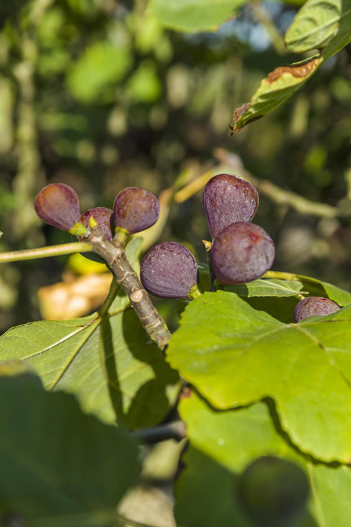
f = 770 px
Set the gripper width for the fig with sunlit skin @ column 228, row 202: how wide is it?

It's about 0.040 m across.

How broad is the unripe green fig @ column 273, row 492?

The unripe green fig @ column 273, row 492: about 0.038 m.

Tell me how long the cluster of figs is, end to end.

I'd put the cluster of figs at 0.213 m.

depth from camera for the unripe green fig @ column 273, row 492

0.380 m, roughly.

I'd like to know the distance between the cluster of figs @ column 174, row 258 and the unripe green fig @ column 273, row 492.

Straight line: 0.189 m.

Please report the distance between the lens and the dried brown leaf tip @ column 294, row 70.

About 0.507 m from the camera.

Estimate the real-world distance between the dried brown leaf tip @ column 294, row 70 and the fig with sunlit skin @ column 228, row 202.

The distance is about 0.098 m.

